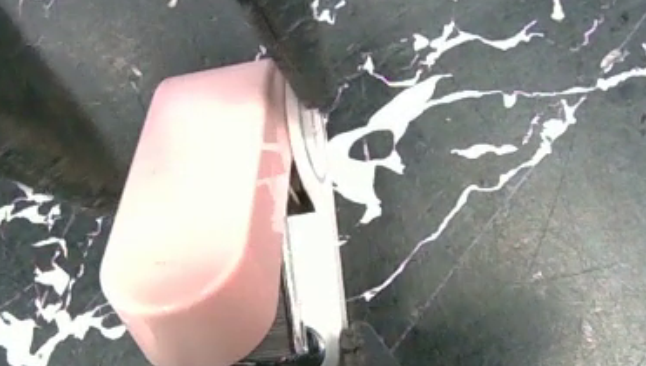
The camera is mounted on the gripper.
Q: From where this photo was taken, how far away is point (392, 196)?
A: 15.6 centimetres.
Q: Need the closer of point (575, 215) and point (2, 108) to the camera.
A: Point (2, 108).
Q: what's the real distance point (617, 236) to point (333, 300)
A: 5.7 centimetres.
